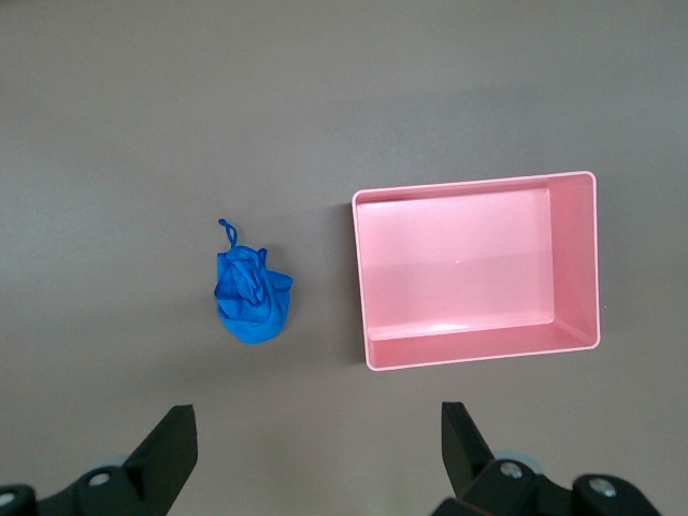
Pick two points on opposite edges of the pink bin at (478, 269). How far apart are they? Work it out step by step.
Actual size ≈ 32.9 cm
Edge pixels: (360, 281), (597, 260)
Apparent size = √((597 - 360)² + (281 - 260)²) = 238 px
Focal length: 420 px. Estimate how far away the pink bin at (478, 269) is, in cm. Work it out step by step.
Distance = focal length · actual size / apparent size = 420 · 32.9 / 238 = 58.1 cm
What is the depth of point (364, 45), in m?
0.598
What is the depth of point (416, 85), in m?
0.606
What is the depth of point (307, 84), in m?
0.603
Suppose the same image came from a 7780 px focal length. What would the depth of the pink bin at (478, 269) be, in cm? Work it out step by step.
Distance = focal length · actual size / apparent size = 7780 · 32.9 / 238 = 1075.5 cm
